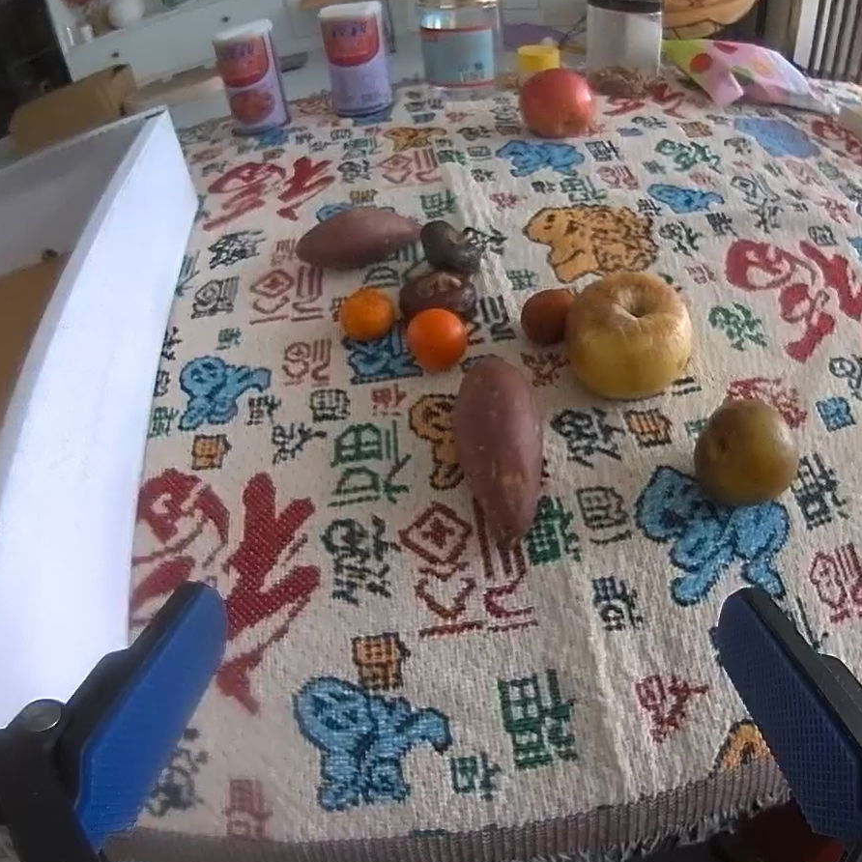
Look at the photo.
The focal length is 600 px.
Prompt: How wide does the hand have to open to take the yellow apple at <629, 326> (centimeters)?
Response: approx. 6cm

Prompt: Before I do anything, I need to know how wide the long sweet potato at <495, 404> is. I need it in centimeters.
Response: approx. 4cm

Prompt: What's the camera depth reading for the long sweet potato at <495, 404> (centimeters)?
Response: approx. 26cm

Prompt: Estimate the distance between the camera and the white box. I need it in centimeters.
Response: approx. 30cm

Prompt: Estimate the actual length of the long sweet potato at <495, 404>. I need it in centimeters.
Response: approx. 9cm

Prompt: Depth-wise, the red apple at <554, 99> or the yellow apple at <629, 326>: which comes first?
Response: the yellow apple

